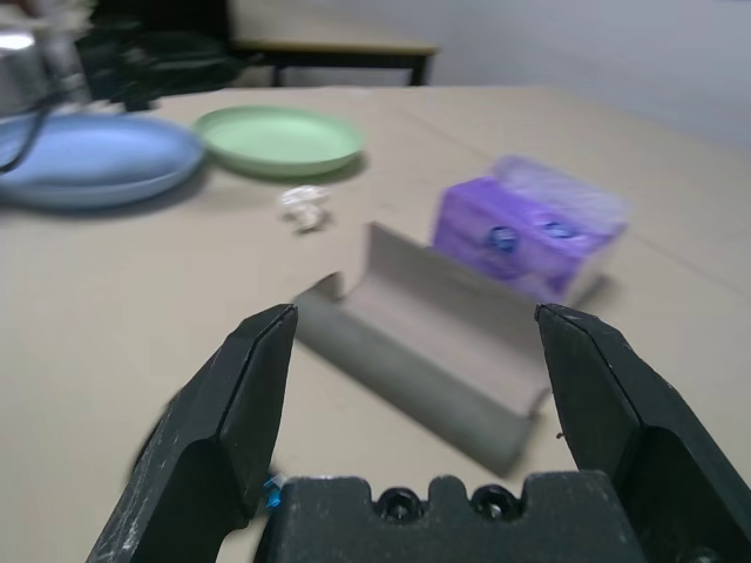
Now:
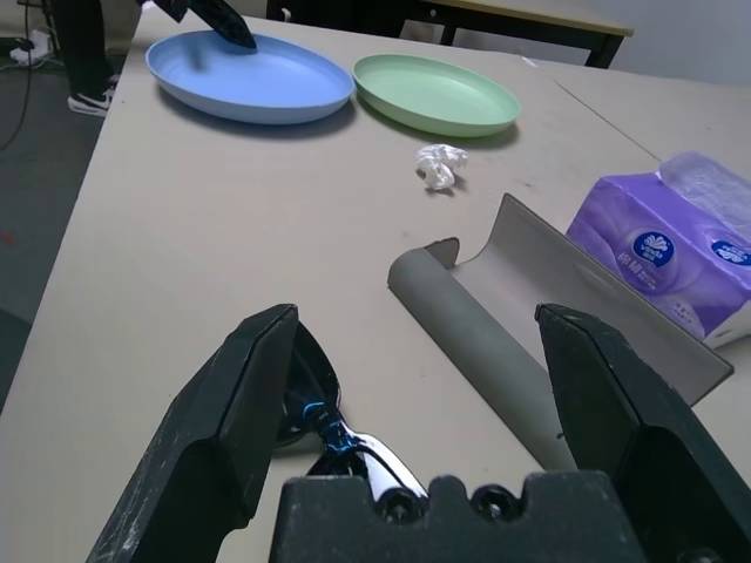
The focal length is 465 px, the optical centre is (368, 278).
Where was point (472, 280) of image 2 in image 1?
[362, 307]
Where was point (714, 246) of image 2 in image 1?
[547, 227]
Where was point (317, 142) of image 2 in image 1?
[177, 210]
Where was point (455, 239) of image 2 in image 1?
[339, 273]
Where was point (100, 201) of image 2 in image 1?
out of view
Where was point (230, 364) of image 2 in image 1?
on the gripper
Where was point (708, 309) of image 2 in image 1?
[557, 279]
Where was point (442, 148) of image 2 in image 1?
[305, 189]
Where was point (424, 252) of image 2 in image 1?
[312, 292]
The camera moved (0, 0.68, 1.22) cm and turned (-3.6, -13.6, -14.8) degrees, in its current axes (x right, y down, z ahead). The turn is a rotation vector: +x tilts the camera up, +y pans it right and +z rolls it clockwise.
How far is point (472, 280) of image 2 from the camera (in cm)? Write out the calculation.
Match in image 1: (362, 307)
Lens distortion: small
Corrected for the turn = (362, 307) rotated by (3.6, 13.6, 14.8) degrees = (469, 290)
Shift in y = 290 - 280 = 10 px
Pixels from centre = 290 - 278 = 12 px
Depth = (focal length × move down - pixels from centre × move ahead) / shift = (465 × 0.68 - 12 × 1.22) / 10 = (316.2 - 14.64) / 10 = 301.56 / 10 = 30.2 cm
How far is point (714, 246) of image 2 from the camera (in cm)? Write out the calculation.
Match in image 1: (547, 227)
Lens distortion: small
Corrected for the turn = (547, 227) rotated by (3.6, 13.6, 14.8) degrees = (703, 258)
Shift in y = 258 - 246 = 12 px
Pixels from centre = 258 - 278 = -20 px
Depth = (focal length × move down - pixels from centre × move ahead) / shift = (465 × 0.68 - (-20) × 1.22) / 12 = (316.2 - (-24.4)) / 12 = 340.6 / 12 = 28.4 cm
